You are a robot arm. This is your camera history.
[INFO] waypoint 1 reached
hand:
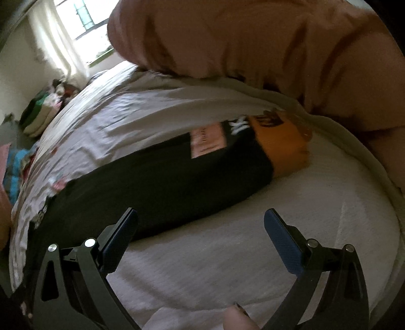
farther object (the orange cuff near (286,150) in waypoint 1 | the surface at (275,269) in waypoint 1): the orange cuff near (286,150) in waypoint 1
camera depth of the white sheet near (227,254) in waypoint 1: 10.4 centimetres
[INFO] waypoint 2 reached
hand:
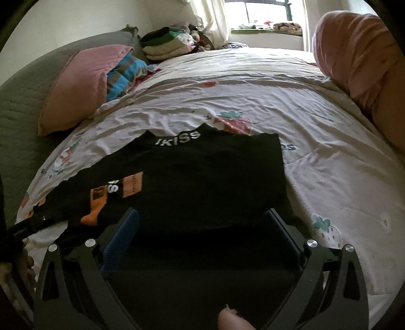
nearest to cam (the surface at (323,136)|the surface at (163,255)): the surface at (163,255)
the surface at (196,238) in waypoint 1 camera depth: 11.9 centimetres
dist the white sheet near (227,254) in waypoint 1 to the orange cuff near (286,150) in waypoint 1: 9.9 centimetres
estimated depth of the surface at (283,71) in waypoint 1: 12.8 centimetres
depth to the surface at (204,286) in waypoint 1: 9.2 centimetres
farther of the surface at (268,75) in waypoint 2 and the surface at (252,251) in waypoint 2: the surface at (268,75) in waypoint 2
